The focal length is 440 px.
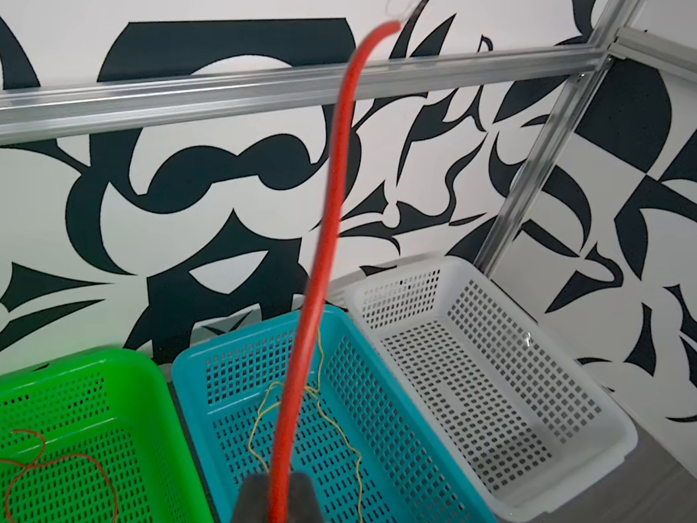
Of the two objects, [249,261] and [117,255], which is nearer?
[117,255]

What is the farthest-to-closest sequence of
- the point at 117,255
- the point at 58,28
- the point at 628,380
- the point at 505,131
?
the point at 628,380 > the point at 505,131 > the point at 117,255 > the point at 58,28

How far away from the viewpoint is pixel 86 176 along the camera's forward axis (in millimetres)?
401

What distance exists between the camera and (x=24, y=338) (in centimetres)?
46.0

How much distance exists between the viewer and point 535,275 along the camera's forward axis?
37.54 inches

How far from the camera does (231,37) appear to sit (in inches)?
16.14

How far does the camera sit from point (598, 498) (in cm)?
69.0

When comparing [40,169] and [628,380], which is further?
[628,380]

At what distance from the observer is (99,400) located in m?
0.523

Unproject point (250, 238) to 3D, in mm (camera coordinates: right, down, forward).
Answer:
(-138, -30, 596)

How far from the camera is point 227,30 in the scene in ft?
1.325

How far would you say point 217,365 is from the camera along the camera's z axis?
1.875ft

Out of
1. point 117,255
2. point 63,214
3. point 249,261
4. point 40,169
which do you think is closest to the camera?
point 40,169

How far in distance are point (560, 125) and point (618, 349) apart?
37.7 centimetres

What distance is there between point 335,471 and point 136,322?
0.321 meters

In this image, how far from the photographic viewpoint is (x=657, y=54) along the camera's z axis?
27.77 inches

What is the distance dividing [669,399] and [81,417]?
901 mm

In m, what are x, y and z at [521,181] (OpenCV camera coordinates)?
(0.313, -0.142, 0.908)

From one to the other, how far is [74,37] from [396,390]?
493mm

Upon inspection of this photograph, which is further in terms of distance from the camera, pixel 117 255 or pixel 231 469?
pixel 231 469

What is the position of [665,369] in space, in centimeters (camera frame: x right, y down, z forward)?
(49.4, 16.3, 82.3)

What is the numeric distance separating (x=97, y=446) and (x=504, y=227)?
2.658 ft
